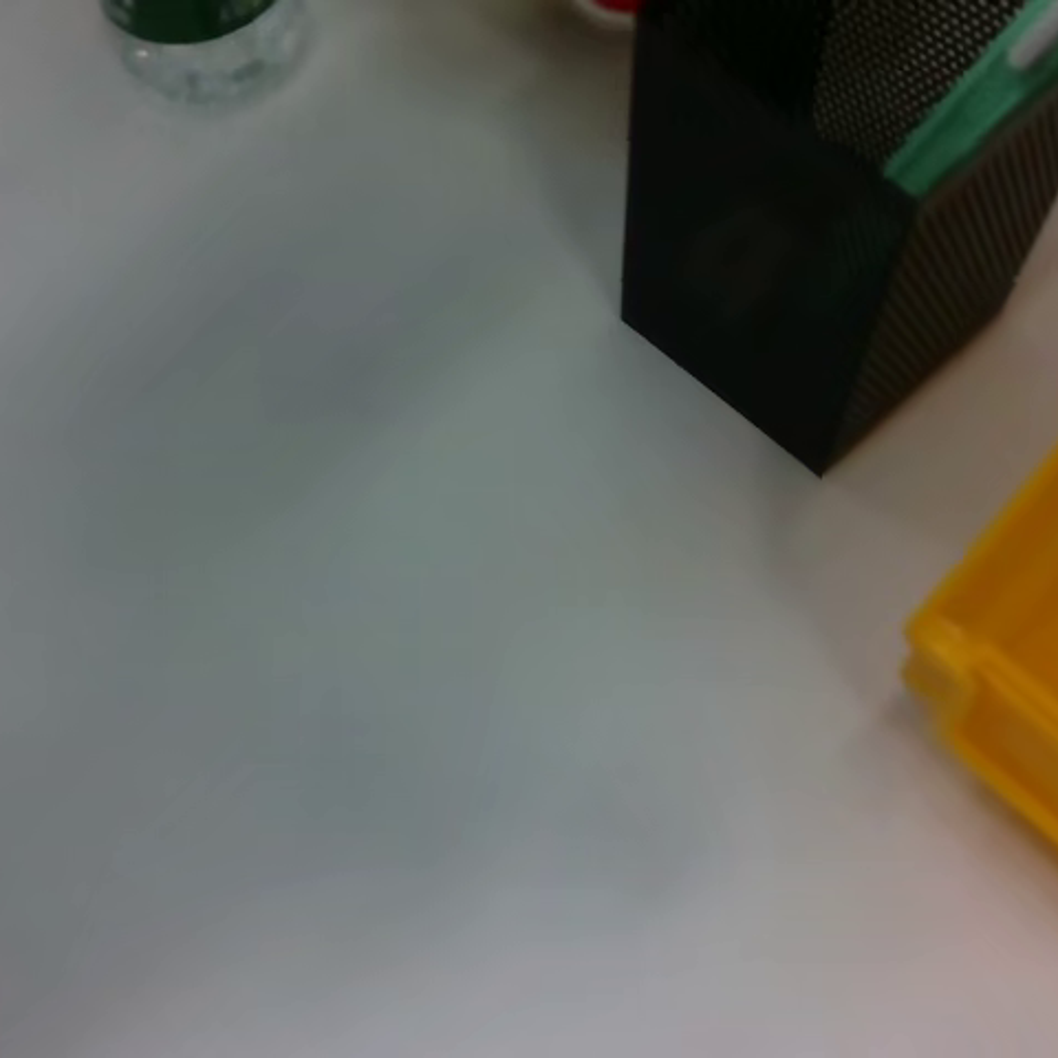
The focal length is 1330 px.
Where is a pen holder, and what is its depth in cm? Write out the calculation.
Location: (783, 256)
Edges: (624, 235), (1037, 235)
Apparent size = 1037 - 624 = 413 px
True size ≈ 9.4 cm
Depth = focal length * true size / apparent size = 1330 * 9.4 / 413 = 30.3 cm
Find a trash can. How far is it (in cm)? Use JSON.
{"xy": [1028, 695], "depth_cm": 24.6}
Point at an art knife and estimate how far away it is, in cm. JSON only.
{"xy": [981, 113], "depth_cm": 27.9}
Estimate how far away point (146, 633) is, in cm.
34.2
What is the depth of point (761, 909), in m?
0.295
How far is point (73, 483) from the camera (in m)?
0.364
